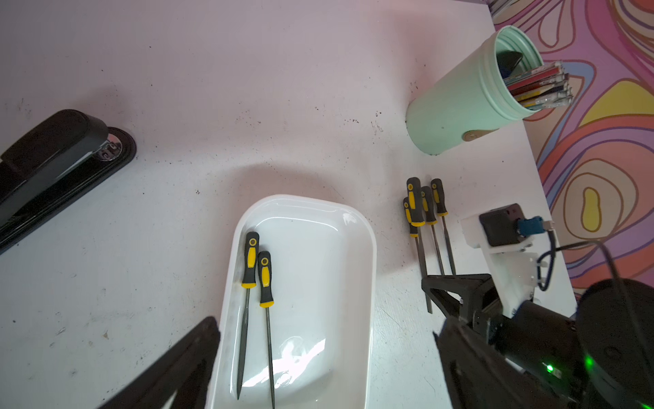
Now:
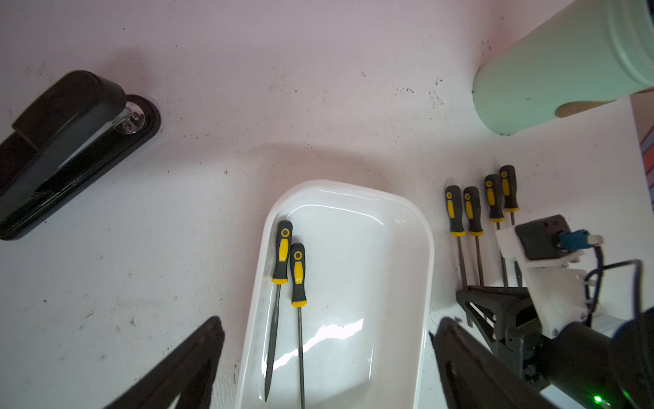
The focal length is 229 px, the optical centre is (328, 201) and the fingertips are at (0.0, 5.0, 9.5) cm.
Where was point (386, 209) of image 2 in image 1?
[340, 218]
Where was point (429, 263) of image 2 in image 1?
[373, 262]
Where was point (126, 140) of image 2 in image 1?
[103, 167]
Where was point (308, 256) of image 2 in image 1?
[273, 262]
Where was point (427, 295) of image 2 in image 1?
[373, 289]
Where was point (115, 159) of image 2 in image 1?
[92, 184]
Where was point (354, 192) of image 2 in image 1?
[312, 204]
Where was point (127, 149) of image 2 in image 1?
[104, 175]
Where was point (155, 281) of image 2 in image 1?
[129, 294]
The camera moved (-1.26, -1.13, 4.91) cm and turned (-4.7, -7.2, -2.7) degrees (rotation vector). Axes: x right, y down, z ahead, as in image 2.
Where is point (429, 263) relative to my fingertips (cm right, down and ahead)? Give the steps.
Match in image 1: (373, 262)
Lens distortion: small
Without the rotation = (373, 262) rotated by (4.7, 7.2, 2.7) degrees = (400, 247)
Disparity in x = 400 - 429 = -29 px
Pixels from centre = 400 - 328 = 72 px
Depth = (focal length · move right - pixels from centre · move ahead) / disparity = (229 · (-1.26) - 72 · 4.91) / (-29) = (-288.54 - 353.52) / (-29) = -642.06 / (-29) = 22.1 cm
Right of the camera ≈ 9.9 cm
Down from the camera ≈ 5.6 cm
Offset = (right, down, depth) - fingertips = (9.9, 5.6, 22.1) - (0.0, 5.0, 9.5) = (9.9, 0.6, 12.6) cm
Would the fingertips close on that exact spot? no
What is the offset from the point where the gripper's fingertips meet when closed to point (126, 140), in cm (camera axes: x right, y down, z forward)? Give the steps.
Match in image 1: (103, 167)
Lens distortion: small
Without the rotation = (103, 167) rotated by (4.7, 7.2, 2.7) degrees = (153, 143)
Disparity in x = 153 - 126 = 27 px
Pixels from centre = 153 - 328 = -175 px
Depth = (focal length · move right - pixels from centre · move ahead) / disparity = (229 · (-1.26) - (-175) · 4.91) / 27 = (-288.54 - (-859.25)) / 27 = 570.71 / 27 = 21.1 cm
Right of the camera ≈ -18.7 cm
Down from the camera ≈ -5.3 cm
Offset = (right, down, depth) - fingertips = (-18.7, -5.3, 21.1) - (0.0, 5.0, 9.5) = (-18.7, -10.3, 11.6) cm
Would the fingertips close on that exact spot? no
